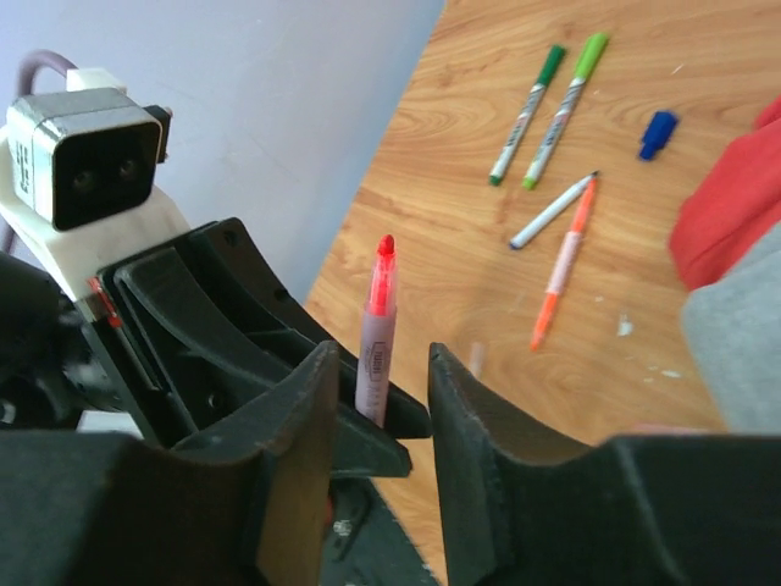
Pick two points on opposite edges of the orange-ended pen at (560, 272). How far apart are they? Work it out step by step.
Physical size ≈ 14.2 cm
Edges: (533, 349), (596, 172)
Apparent size = √((596 - 533)² + (349 - 172)²) = 188 px
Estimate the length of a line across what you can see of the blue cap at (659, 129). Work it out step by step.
Physical size ≈ 3.4 cm
Edges: (645, 159), (669, 111)
Apparent size = √((669 - 645)² + (159 - 111)²) = 54 px
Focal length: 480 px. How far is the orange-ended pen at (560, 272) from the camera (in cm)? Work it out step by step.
Distance = focal length × physical size / apparent size = 480 × 14.2 / 188 = 36.3 cm
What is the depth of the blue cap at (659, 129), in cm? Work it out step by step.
Distance = focal length × physical size / apparent size = 480 × 3.4 / 54 = 30.2 cm
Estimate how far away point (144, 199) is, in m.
0.196
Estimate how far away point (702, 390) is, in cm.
25.3
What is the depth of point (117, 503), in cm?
3.5
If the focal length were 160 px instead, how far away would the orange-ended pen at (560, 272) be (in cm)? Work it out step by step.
Distance = focal length × physical size / apparent size = 160 × 14.2 / 188 = 12.1 cm
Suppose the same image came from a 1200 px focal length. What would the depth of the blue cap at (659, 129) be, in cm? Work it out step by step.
Distance = focal length × physical size / apparent size = 1200 × 3.4 / 54 = 75.6 cm
